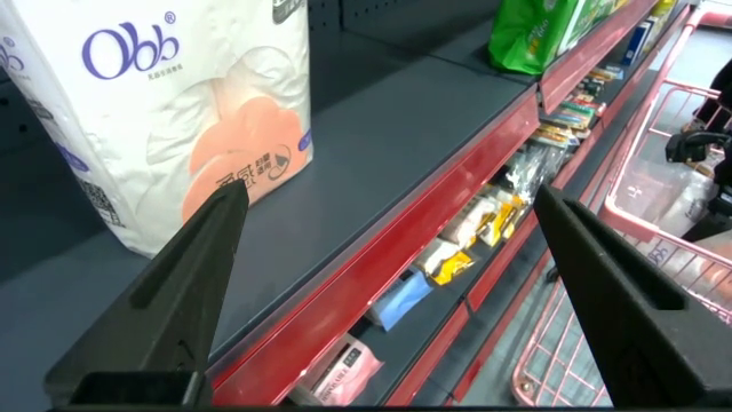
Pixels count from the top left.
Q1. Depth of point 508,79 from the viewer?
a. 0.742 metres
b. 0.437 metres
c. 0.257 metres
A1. b

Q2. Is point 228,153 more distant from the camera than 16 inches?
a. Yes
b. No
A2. b

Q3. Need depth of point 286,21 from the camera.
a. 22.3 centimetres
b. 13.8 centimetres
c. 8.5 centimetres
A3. a

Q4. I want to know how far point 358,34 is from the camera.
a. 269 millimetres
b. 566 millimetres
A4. b

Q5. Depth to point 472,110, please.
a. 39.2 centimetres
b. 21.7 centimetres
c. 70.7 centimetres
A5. a

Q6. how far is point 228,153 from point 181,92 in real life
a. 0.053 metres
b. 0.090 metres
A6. a

